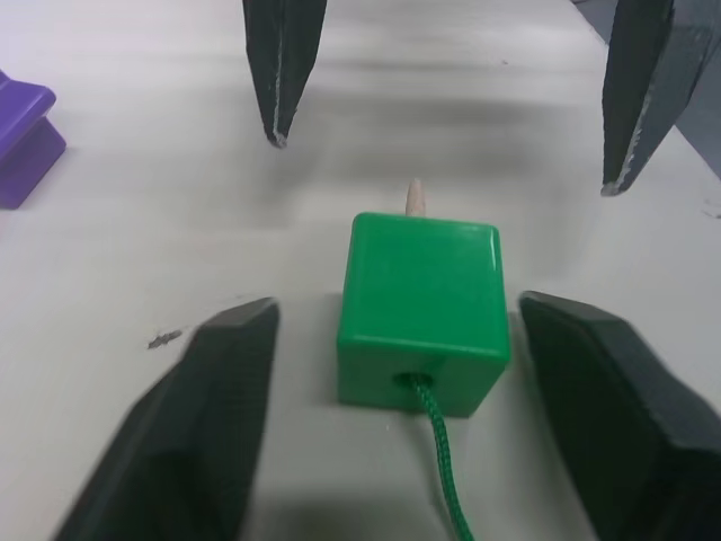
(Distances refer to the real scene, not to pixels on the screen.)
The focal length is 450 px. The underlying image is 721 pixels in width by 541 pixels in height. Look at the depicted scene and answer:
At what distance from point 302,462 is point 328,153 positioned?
9.2 centimetres

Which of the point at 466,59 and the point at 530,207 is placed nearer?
the point at 530,207

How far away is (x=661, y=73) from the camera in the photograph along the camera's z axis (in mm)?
82

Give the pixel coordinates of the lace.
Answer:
(446, 476)

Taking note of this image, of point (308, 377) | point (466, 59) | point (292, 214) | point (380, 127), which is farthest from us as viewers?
point (466, 59)

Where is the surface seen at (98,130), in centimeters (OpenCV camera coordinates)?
(-8.6, -4.6, 14.5)

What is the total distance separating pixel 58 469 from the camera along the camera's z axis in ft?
0.27

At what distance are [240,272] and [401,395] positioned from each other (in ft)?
0.17

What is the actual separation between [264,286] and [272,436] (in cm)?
3.6

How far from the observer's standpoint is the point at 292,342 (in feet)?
0.32

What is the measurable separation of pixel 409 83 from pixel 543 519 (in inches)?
5.76

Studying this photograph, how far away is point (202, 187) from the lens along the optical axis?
12.9 cm

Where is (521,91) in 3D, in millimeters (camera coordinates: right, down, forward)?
(61, -67, 167)

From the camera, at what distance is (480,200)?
12.8cm

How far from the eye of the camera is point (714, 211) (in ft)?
0.43

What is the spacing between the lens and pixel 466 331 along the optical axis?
7.4cm

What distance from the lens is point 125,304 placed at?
10.4 centimetres

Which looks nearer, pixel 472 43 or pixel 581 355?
pixel 581 355
